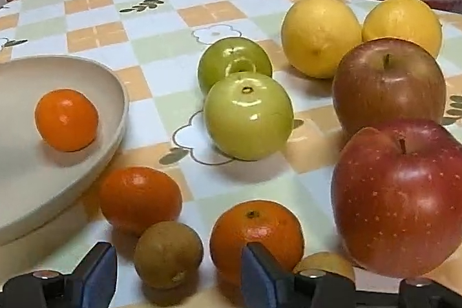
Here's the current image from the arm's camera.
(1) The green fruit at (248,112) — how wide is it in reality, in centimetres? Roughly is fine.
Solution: I'd put it at 5 centimeters.
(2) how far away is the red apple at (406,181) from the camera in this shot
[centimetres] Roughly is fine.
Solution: 15 centimeters or so.
